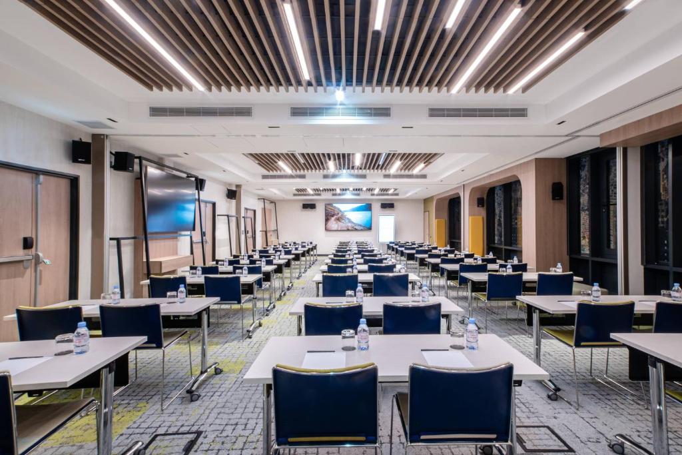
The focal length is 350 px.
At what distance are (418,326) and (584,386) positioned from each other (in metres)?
1.89

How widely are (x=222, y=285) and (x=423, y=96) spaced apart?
413 cm

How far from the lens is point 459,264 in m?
6.38

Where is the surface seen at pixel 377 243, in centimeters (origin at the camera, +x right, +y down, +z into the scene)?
(216, 95, 2072)

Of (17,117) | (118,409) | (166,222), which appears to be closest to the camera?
(118,409)

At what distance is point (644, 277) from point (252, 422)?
270 inches

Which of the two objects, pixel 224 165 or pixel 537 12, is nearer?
pixel 537 12

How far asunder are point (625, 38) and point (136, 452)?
19.3 feet

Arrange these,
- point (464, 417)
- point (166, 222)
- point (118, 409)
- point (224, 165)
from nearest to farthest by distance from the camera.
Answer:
point (464, 417)
point (118, 409)
point (166, 222)
point (224, 165)

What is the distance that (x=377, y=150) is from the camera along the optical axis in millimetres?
7863

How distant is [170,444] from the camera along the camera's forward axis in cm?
254

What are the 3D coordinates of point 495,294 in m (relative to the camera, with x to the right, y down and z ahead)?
(2.26, 0.97, 5.08)

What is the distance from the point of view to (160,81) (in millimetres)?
4770

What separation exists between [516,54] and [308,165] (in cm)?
774

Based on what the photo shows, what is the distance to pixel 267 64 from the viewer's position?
429cm

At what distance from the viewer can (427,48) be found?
390 centimetres

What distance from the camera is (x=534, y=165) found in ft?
28.5

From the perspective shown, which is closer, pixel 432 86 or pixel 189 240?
pixel 432 86

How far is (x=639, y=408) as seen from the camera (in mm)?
2996

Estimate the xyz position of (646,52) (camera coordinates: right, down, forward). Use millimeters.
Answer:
(3337, -1907, 3803)

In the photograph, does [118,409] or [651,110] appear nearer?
[118,409]

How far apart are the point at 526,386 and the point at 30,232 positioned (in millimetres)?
6689

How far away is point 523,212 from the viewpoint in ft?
30.2
